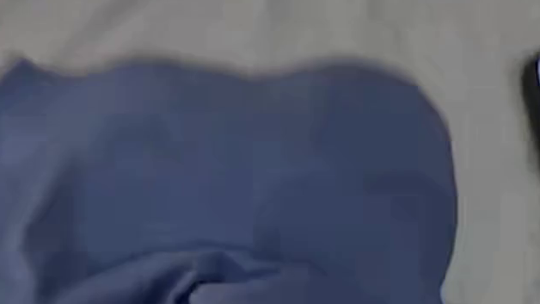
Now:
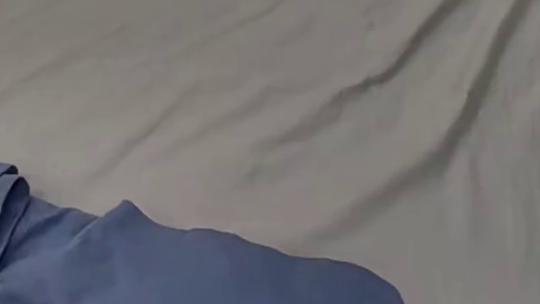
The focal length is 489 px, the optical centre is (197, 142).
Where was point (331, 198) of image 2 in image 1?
[74, 15]
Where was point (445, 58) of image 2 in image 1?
out of view
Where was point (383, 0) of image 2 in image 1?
out of view
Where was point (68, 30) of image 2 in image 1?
out of view
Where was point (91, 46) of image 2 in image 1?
out of view
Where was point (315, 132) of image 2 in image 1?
out of view
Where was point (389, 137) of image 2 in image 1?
out of view
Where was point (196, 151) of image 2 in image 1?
out of view
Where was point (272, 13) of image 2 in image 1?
out of view
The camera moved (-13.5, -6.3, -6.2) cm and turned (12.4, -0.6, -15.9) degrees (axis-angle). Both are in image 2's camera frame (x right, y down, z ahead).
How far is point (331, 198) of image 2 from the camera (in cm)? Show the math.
Same point in image 1: (74, 15)
Lens distortion: small
With the camera's turn undone = (74, 15) rotated by (-12.4, 0.6, 15.9) degrees = (108, 96)
Disparity in x = 108 - 331 = -223 px
Pixels from centre = 108 - 197 = -89 px
Depth = (focal length * move right - pixels from centre * move ahead) / disparity = (489 * (-13.5) - (-89) * (-6.2)) / (-223) = (-6601.5 - 551.8) / (-223) = -7153.3 / (-223) = 32.1 cm
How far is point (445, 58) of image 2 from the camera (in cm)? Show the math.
Same point in image 1: out of view, so can't triangulate
Depth by eye ≈ 39.0 cm
